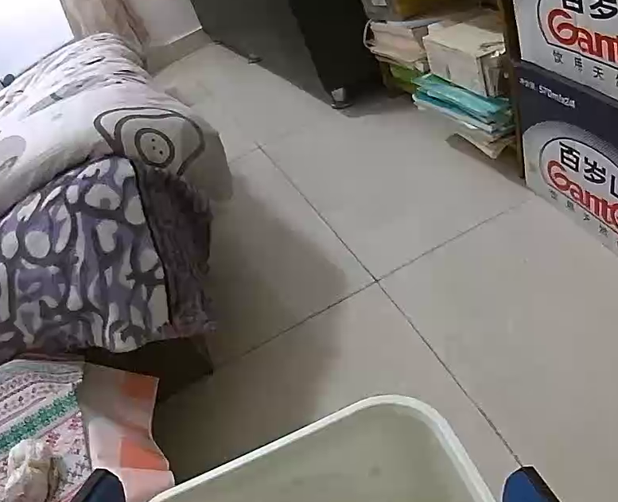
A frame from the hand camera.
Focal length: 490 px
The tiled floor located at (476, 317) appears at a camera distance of 63.6 cm.
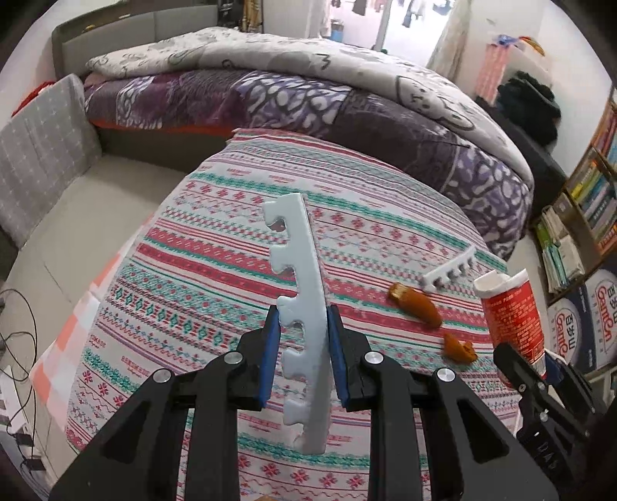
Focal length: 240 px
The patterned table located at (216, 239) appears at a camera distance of 28.4 cm.
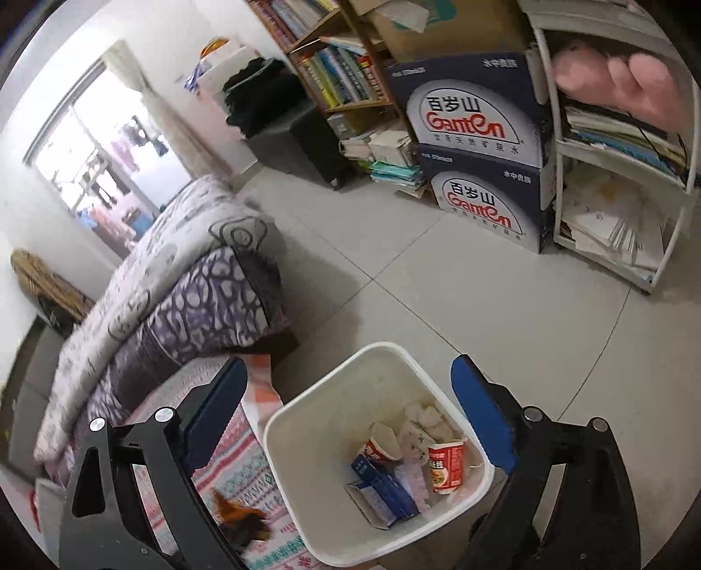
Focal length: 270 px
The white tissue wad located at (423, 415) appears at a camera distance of 43.2 cm.
